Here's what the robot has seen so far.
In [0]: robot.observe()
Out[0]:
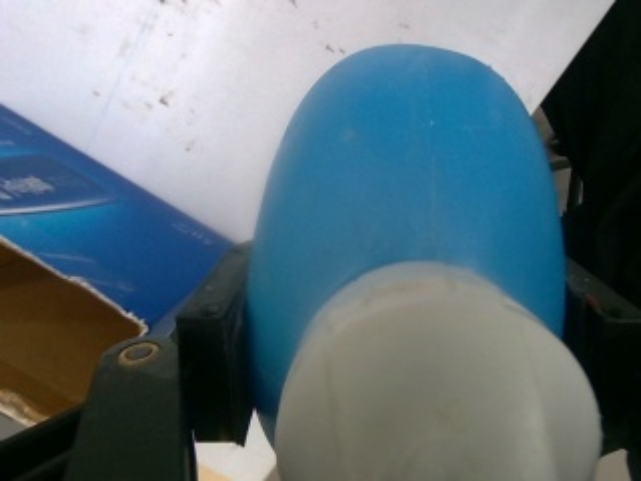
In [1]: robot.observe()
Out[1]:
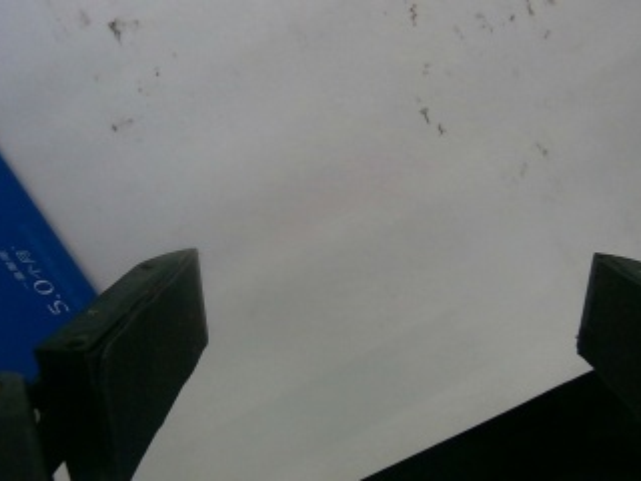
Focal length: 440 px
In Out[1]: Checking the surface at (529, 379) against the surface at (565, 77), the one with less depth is the surface at (565, 77).
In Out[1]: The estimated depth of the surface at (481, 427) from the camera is 0.286 m.
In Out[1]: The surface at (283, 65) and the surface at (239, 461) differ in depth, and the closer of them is the surface at (283, 65).
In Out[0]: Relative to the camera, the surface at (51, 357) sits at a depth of 0.303 m.
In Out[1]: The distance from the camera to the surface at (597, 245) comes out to 0.214 m.
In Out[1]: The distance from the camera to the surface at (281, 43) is 0.197 m.
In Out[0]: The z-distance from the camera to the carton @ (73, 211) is 0.290 m.
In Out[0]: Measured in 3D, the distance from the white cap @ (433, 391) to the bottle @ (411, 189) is 0.033 m.
